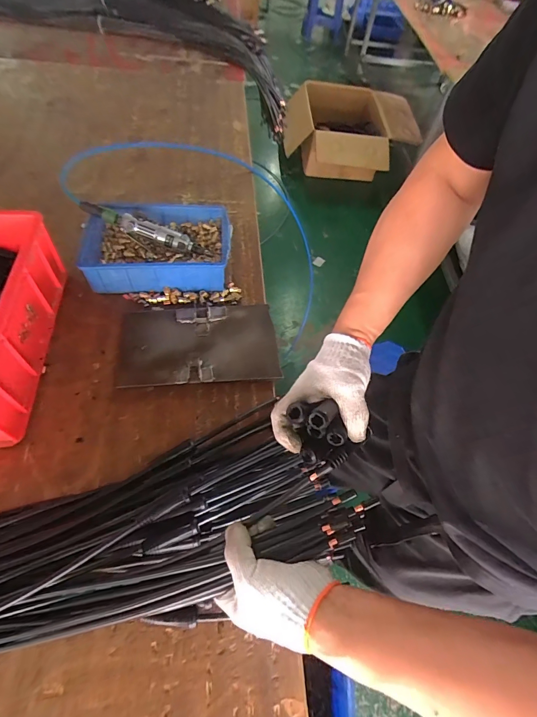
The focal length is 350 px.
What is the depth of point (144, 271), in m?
0.722
